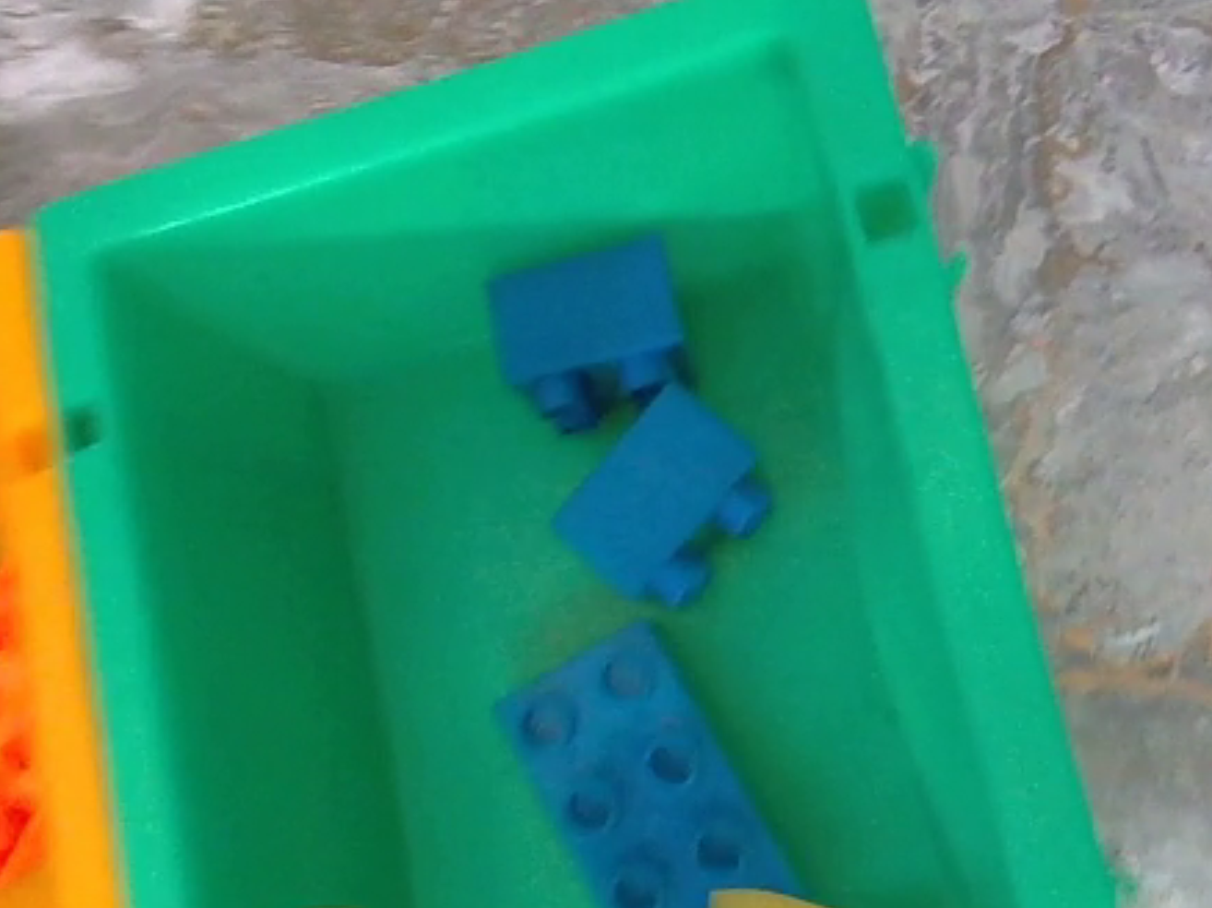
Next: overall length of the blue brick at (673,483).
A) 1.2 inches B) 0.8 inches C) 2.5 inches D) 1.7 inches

A

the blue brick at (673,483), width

0.8 inches

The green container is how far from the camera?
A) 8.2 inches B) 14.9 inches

A

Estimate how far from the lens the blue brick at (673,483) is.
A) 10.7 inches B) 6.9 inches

B

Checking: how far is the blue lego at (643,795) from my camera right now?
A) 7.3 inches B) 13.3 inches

A

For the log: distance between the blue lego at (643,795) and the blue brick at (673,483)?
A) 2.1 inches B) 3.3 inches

A

